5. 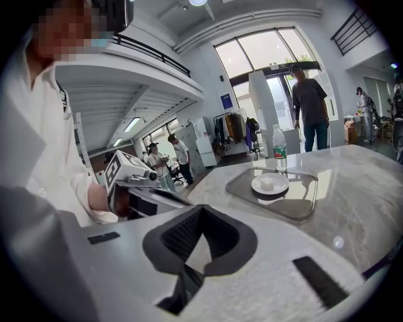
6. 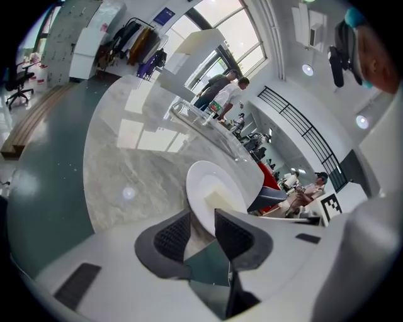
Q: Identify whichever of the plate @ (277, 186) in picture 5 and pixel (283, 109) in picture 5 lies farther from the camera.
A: pixel (283, 109) in picture 5
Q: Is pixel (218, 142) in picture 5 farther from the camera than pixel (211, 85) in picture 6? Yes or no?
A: yes
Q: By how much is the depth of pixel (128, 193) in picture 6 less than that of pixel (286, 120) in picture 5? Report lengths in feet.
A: 7.6 feet
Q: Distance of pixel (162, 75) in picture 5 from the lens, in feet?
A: 4.8 feet
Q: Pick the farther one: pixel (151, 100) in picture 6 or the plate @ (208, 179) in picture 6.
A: pixel (151, 100) in picture 6
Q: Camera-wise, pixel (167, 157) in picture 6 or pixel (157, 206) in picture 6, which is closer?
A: pixel (157, 206) in picture 6
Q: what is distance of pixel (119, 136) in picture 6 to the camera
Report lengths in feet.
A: 0.3 feet
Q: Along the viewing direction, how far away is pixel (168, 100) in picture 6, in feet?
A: 1.1 feet
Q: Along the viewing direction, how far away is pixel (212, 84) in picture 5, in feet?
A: 9.2 feet
